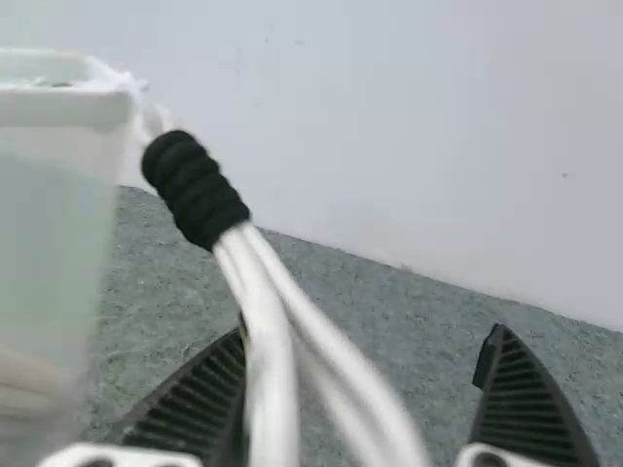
For this image, is the camera closer to the spot at pixel (335, 246) or not, when compared with the spot at pixel (204, 427)?
no
Range to the spot at pixel (273, 390), in centimeters? No need to be exact.
10 cm
I want to know how far the spot at pixel (491, 312) is from the camera. I need it in centimeters. No need to be exact.
39 cm
Tell me the distance from the viewpoint to the spot at pixel (303, 90). I need it in centimeters. No need to be exact.
39 cm
